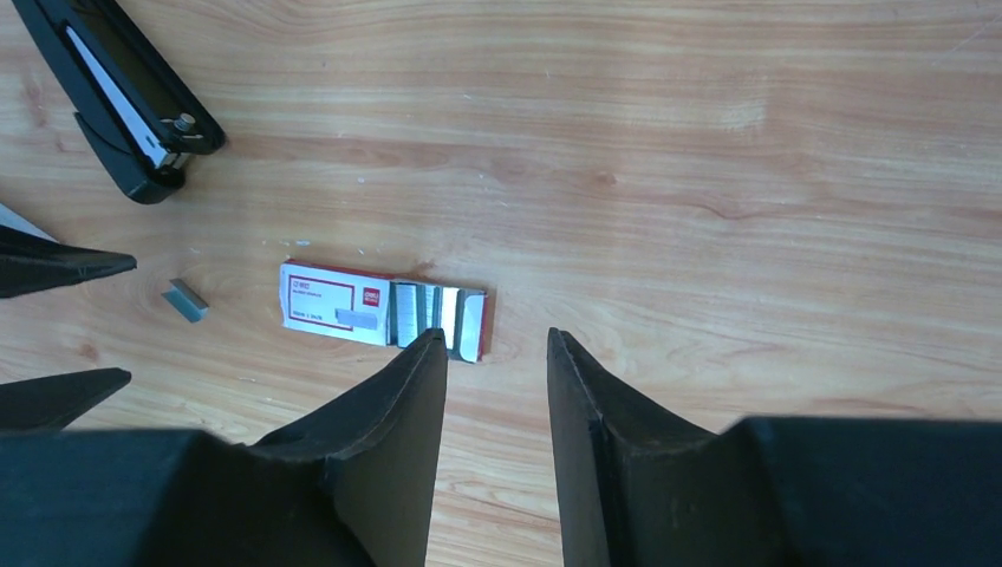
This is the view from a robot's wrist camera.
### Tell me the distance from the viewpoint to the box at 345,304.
28.4 centimeters.

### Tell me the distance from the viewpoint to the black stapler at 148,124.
28.2 centimeters.

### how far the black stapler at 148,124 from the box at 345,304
15.0 centimeters.

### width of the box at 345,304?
4.0 centimeters.

